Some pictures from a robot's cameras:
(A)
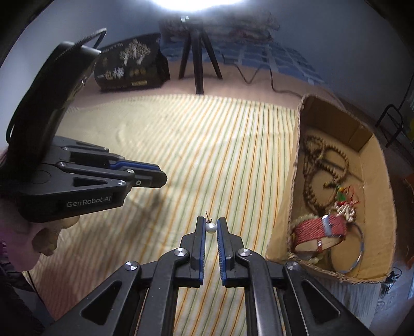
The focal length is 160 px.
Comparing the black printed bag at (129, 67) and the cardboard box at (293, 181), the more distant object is the black printed bag.
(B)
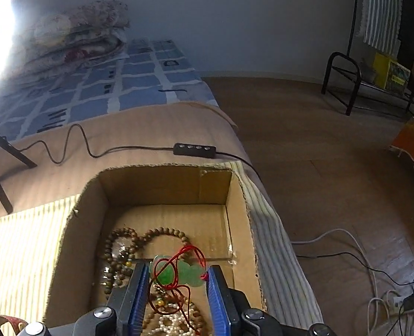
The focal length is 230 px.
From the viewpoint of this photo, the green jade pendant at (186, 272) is 4.4 inches away.
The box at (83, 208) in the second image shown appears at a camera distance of 8.7 inches.
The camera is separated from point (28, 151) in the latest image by 15.8 inches.
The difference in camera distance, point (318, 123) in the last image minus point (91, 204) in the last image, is 37.6 inches.
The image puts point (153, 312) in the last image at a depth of 7.3 inches.
